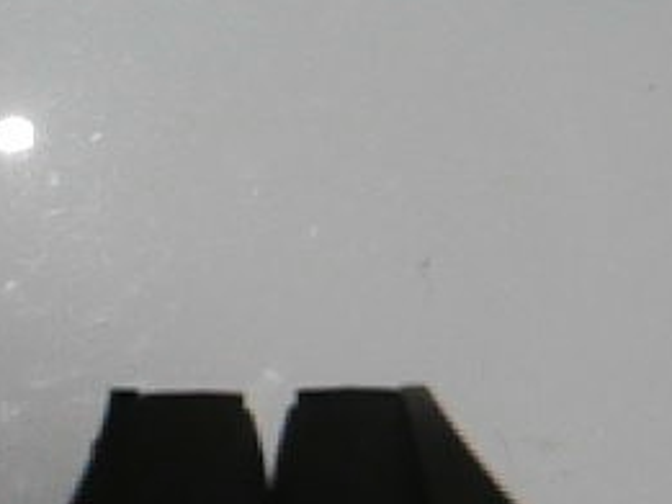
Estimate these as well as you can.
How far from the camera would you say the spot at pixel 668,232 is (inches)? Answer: 15.8 inches.
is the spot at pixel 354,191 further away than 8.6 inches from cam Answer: Yes.
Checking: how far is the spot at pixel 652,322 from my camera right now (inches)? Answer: 15.2 inches.
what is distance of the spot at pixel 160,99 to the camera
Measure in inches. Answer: 15.9 inches.
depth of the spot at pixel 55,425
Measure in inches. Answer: 13.8 inches.
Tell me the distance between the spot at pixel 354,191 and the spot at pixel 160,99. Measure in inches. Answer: 2.7 inches.
